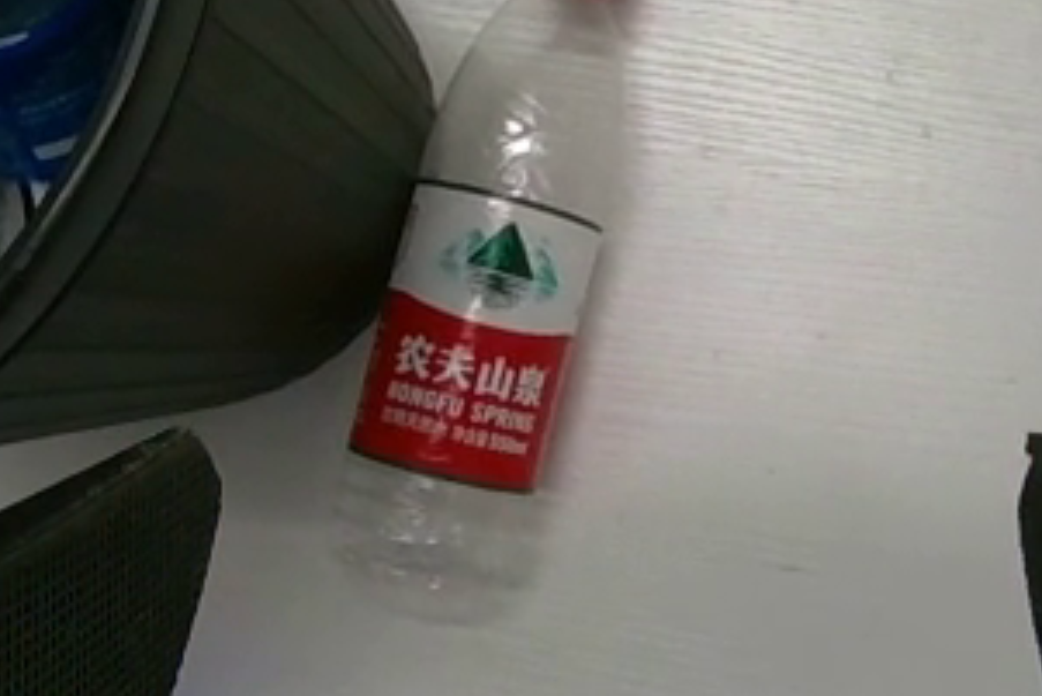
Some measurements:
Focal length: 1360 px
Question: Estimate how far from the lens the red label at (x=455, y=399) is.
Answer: Estimated at 16.5 in.

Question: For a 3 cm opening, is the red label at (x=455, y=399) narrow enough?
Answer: no

